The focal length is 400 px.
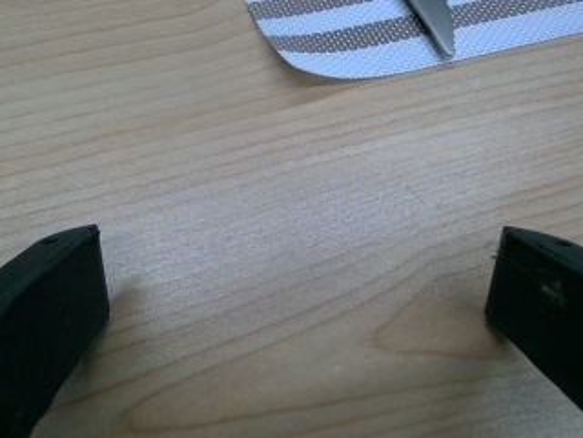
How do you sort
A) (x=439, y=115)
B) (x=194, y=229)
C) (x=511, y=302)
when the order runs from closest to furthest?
1. (x=511, y=302)
2. (x=194, y=229)
3. (x=439, y=115)

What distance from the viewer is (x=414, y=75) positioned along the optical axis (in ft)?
0.453

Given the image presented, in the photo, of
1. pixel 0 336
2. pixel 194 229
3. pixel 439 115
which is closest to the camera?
pixel 0 336

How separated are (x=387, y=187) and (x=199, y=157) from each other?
0.056m

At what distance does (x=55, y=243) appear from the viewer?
0.072 meters

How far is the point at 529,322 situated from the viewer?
8.1cm

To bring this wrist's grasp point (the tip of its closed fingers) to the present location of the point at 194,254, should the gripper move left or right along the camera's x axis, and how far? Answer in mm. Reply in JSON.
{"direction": "left", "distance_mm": 26}

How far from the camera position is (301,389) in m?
0.092

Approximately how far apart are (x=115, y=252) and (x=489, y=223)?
103 millimetres

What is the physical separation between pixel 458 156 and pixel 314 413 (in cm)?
8.6

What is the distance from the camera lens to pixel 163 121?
0.393 ft

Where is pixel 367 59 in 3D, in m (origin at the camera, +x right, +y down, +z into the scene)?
(0.025, -0.054, 0.137)

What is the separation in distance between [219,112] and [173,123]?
1.5 centimetres

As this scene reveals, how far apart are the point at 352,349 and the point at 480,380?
31mm

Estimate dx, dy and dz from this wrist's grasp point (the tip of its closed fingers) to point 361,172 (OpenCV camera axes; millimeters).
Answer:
(21, -20, 6)

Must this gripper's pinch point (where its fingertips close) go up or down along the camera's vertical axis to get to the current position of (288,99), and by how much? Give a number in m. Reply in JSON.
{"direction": "up", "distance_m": 0.045}

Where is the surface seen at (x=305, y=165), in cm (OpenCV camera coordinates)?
(0.4, -1.6, 11.8)

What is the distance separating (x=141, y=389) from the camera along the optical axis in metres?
0.088

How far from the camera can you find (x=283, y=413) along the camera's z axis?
0.293ft

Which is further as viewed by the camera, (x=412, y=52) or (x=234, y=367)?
(x=412, y=52)

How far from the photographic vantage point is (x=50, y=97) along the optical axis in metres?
0.120

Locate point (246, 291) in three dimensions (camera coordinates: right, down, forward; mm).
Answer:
(-12, 18, 100)

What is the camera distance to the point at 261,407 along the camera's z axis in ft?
0.292

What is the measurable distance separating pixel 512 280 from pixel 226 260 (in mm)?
65

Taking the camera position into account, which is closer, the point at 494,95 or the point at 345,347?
the point at 345,347

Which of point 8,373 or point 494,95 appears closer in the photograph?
point 8,373

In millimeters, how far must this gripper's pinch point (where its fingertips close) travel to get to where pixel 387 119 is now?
51
